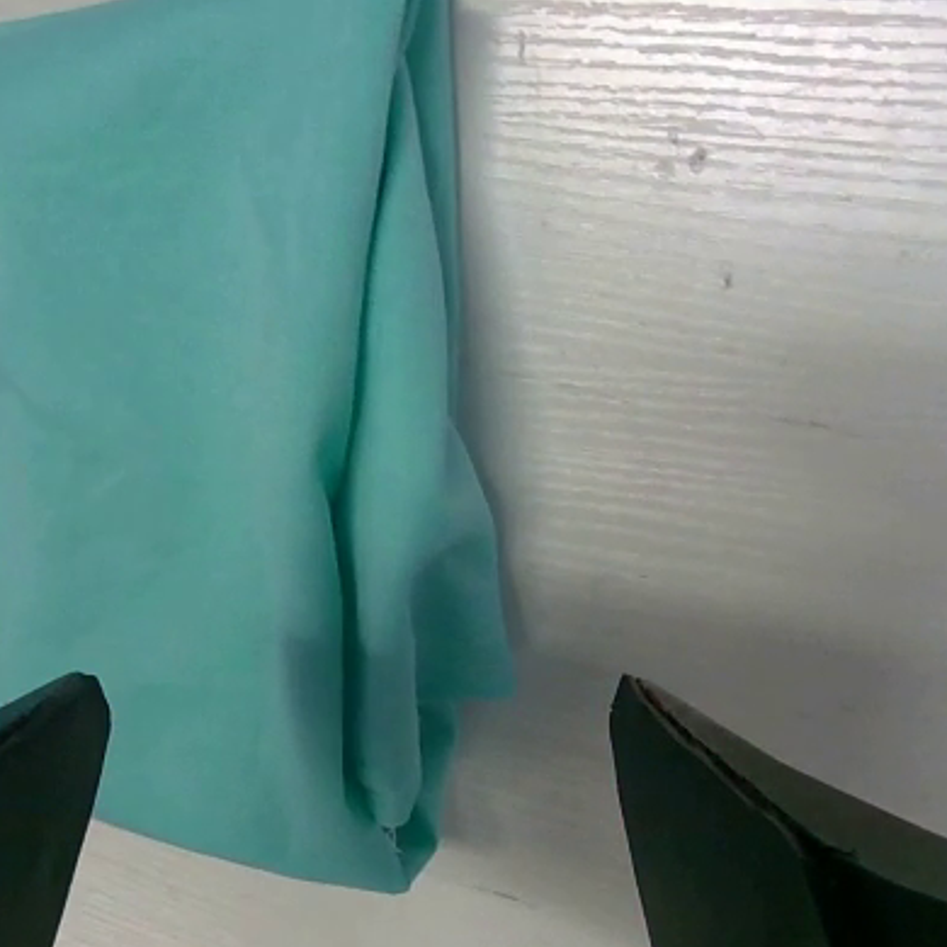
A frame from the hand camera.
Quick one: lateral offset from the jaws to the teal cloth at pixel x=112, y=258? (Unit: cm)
Left: 5.8cm
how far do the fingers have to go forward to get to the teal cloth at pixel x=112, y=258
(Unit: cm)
Around 10.9cm
